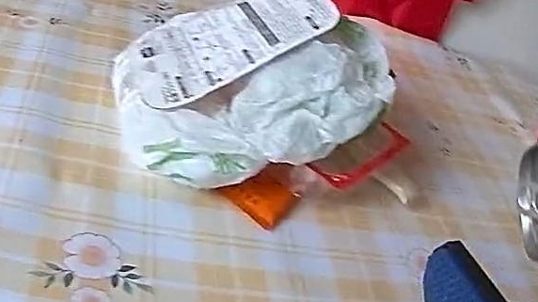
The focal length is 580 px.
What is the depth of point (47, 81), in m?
0.508
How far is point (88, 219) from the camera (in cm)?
38.4
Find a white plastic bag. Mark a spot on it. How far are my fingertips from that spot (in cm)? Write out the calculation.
Where the fingertips would meet: at (186, 233), depth ~ 13.1 cm
White plastic bag: at (324, 91), depth ~ 41.0 cm
Ahead = object depth - fingertip depth = 41.0 - 13.1 = 27.9 cm
Right of the fingertips ~ 9.9 cm
Down from the fingertips ~ -2.8 cm
Distance = sqrt(ahead**2 + right**2 + down**2) = sqrt(27.9**2 + 9.9**2 + (-2.8)**2) = 29.7 cm
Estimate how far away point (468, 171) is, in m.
0.575
